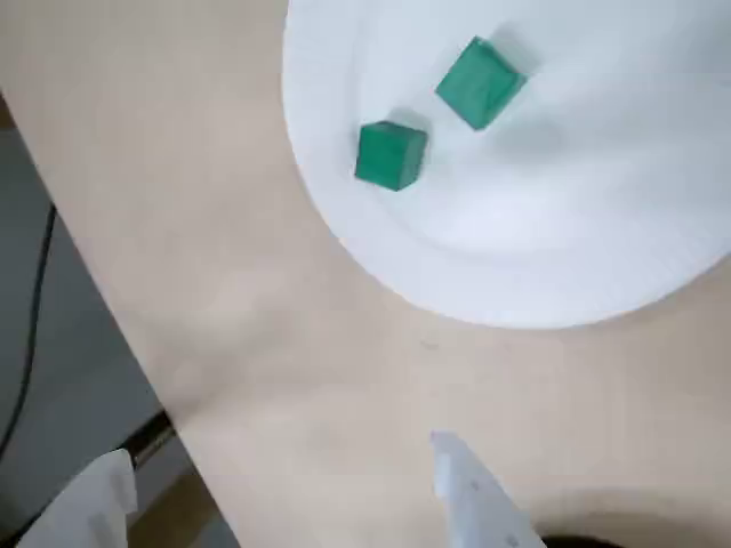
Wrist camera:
Tell me how far it is between the spot at pixel x=597, y=525 and the spot at pixel x=523, y=153. Report lengths in centimeters. Just the number. -> 18.5
Give a pixel on the plate, and its distance along the optical axis in centimeters. -> x=595, y=230, 13.7 cm
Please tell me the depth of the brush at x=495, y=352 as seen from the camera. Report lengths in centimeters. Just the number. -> not in frame
Please report the distance between the lens and the spot at pixel x=607, y=450. Report lengths in centimeters. Just the number. -> 17.6
